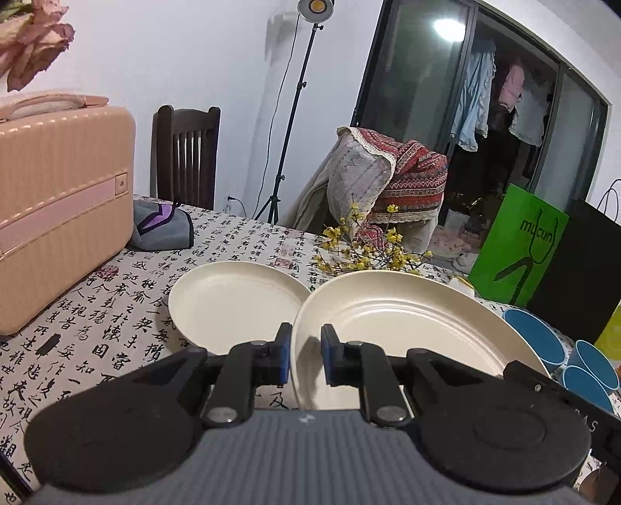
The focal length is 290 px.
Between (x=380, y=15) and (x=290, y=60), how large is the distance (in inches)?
29.78

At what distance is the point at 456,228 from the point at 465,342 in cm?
386.8

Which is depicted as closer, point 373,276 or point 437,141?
point 373,276

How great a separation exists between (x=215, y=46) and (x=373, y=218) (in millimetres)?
923

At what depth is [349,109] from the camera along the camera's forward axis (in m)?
1.698

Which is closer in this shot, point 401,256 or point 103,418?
point 103,418

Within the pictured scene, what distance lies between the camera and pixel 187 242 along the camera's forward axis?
19.14 inches

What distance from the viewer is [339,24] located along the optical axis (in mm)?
1368

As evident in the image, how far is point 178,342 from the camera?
1.005 ft

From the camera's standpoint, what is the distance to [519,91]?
73.47 inches

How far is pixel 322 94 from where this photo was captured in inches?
62.27

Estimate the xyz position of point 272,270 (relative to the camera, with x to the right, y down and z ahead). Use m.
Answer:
(-0.056, 0.018, 0.449)

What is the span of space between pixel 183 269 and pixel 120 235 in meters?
0.122

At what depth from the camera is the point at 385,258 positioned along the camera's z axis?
1.752 feet

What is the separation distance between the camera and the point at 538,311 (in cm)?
58.9

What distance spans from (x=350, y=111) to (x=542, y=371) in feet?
6.156

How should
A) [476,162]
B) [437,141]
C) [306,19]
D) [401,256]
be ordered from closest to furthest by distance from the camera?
1. [401,256]
2. [306,19]
3. [437,141]
4. [476,162]

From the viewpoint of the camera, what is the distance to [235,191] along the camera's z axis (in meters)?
1.684

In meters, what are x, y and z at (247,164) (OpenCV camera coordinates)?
(-0.399, -0.605, 1.780)

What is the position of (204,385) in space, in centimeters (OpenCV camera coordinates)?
(-3.4, 4.1, 8.4)

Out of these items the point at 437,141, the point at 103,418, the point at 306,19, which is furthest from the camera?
the point at 437,141

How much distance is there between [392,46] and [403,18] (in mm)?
270

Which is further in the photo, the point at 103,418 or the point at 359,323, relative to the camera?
the point at 359,323
